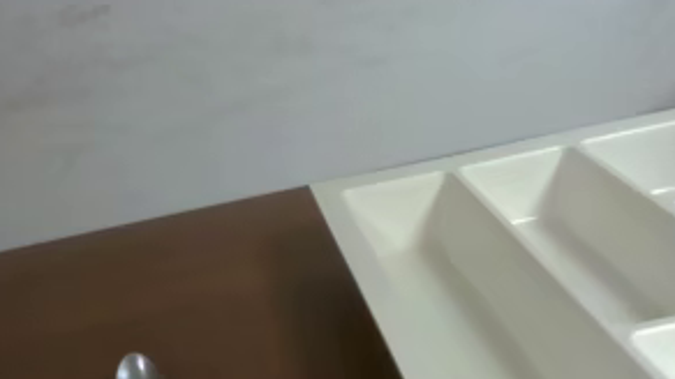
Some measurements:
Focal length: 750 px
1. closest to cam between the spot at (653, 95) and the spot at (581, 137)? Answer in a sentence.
When the spot at (653, 95) and the spot at (581, 137) are compared by distance to the camera, the closer is the spot at (581, 137).
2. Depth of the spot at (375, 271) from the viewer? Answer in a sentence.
The depth of the spot at (375, 271) is 15.9 inches.
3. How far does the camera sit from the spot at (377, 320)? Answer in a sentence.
Along the camera's viewing axis, the spot at (377, 320) is 14.2 inches out.
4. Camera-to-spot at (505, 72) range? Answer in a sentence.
From where the picture was taken, the spot at (505, 72) is about 25.7 inches away.
